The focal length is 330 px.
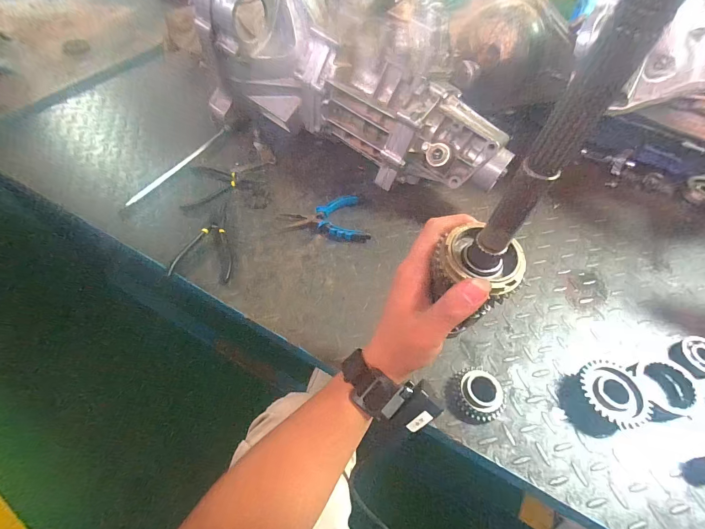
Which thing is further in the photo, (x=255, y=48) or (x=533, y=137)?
(x=533, y=137)

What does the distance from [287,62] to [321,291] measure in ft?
1.242

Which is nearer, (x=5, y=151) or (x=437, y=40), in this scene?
(x=437, y=40)

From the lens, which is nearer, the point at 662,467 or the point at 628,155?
the point at 662,467

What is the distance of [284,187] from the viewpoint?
0.615m

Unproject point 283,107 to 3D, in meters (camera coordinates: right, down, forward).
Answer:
(-0.123, -0.281, 0.583)

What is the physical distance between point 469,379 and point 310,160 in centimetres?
48.8

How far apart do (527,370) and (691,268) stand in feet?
1.151

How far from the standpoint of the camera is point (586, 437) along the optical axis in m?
0.390

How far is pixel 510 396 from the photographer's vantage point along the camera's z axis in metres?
0.419

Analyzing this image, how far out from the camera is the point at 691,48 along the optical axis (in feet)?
1.546

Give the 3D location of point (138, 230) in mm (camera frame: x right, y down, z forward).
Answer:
(-349, -56, 534)

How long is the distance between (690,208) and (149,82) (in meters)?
1.139

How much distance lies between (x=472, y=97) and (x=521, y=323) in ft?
1.586

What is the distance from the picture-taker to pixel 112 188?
1.923 feet

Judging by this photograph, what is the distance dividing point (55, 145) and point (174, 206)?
1.011ft

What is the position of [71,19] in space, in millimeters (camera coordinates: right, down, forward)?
(-828, -721, 962)

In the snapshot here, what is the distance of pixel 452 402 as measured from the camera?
40.8 centimetres

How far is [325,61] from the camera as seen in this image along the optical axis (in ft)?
1.689

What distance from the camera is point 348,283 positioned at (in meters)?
0.508

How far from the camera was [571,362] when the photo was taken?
1.466ft

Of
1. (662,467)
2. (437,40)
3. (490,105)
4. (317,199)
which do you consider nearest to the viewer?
(662,467)

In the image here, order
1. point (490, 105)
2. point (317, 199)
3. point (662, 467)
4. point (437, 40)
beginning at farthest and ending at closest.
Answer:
point (490, 105) > point (317, 199) > point (437, 40) > point (662, 467)
